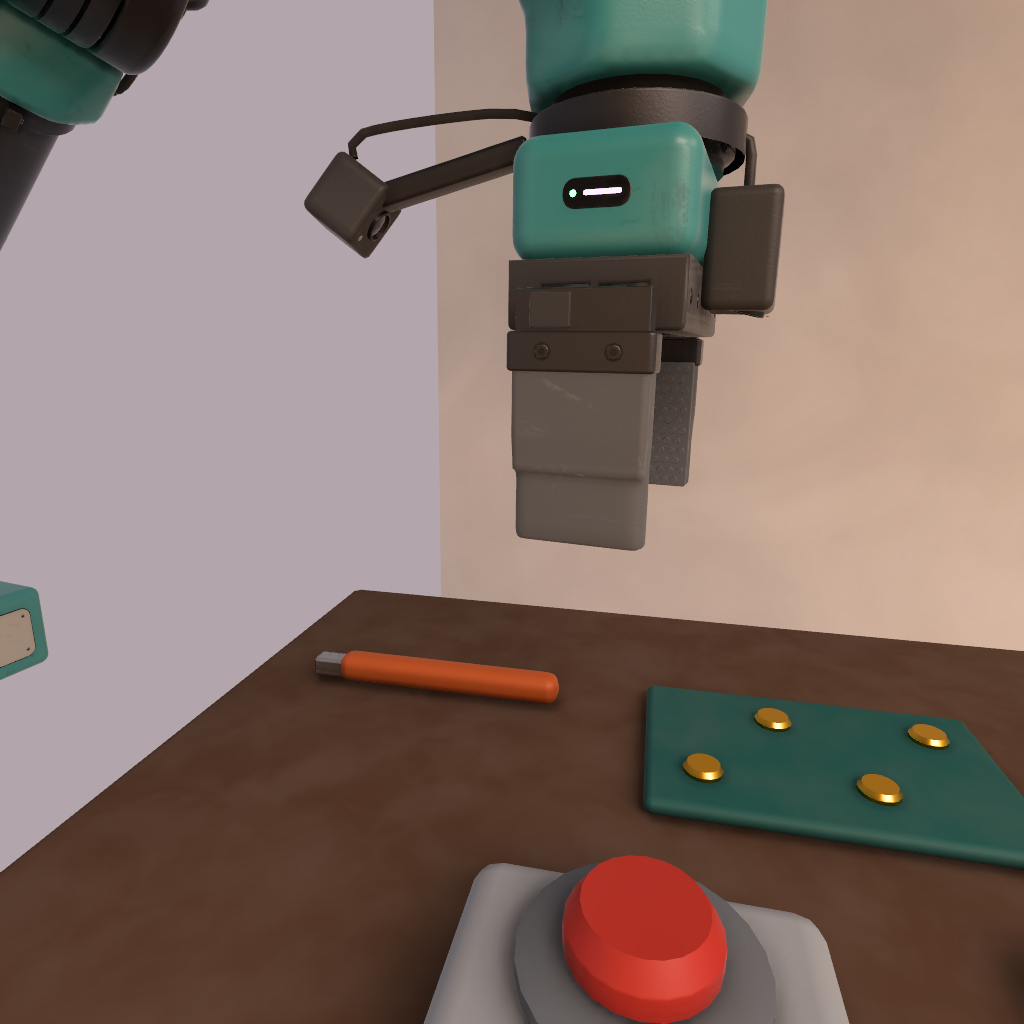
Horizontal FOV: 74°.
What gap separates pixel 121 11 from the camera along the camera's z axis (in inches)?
15.35

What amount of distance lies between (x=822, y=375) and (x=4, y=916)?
1300mm

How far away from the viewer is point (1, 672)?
0.63 metres

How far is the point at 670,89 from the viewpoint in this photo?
0.19 meters

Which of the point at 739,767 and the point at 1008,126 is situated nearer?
the point at 739,767

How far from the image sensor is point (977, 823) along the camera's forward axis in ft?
1.10

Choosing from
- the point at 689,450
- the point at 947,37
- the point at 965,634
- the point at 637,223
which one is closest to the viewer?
the point at 637,223

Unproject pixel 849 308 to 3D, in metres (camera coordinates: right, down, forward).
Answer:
(0.601, -0.363, 1.197)

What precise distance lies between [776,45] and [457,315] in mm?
711

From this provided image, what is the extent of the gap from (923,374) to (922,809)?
42.29 inches

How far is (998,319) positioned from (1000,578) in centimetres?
46.9

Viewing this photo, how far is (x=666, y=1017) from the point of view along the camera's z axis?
0.610 ft

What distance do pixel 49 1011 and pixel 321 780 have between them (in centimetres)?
14.9

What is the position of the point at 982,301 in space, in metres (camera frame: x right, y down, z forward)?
(0.807, -0.361, 1.152)

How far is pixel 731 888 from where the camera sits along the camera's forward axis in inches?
12.06

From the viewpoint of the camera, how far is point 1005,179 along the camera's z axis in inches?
43.50

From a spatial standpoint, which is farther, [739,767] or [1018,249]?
[1018,249]

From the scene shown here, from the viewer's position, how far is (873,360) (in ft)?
3.96

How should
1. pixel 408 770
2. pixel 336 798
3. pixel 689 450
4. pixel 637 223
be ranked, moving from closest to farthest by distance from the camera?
pixel 637 223, pixel 689 450, pixel 336 798, pixel 408 770

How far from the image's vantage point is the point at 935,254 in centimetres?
115.0

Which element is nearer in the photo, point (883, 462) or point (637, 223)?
point (637, 223)

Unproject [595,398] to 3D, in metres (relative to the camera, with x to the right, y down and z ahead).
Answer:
(0.023, -0.031, 0.183)

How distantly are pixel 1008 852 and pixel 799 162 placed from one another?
3.832 ft
